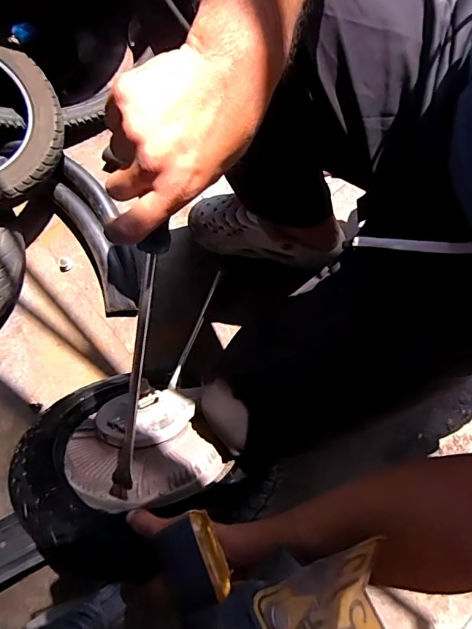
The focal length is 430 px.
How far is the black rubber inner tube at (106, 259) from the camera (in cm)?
81.5
